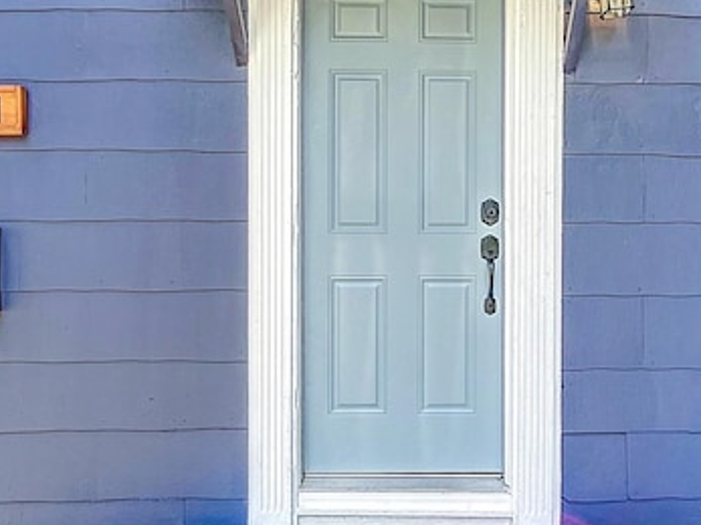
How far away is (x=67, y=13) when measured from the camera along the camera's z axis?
2.25 meters

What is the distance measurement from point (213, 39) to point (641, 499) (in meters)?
2.05

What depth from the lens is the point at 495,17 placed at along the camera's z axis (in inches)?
86.2

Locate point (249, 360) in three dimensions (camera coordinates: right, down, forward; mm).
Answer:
(-311, 302, 2315)

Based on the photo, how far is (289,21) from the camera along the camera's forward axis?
2172 millimetres

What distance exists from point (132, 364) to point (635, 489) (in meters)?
1.68

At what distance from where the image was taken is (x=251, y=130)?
2.23m

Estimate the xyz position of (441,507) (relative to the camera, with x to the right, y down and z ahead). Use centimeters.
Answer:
(30, 77, 230)

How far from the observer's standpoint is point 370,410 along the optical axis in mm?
2396

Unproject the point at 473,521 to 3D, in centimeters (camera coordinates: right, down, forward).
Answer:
(40, 82, 230)

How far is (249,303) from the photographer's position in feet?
7.53

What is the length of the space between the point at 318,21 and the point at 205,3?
358mm

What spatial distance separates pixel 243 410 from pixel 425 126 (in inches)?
42.8

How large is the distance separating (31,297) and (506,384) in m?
1.54

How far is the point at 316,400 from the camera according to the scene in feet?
7.88

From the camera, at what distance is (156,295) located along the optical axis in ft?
7.66

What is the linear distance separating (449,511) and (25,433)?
1.37 meters

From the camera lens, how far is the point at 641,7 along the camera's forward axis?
2.12m
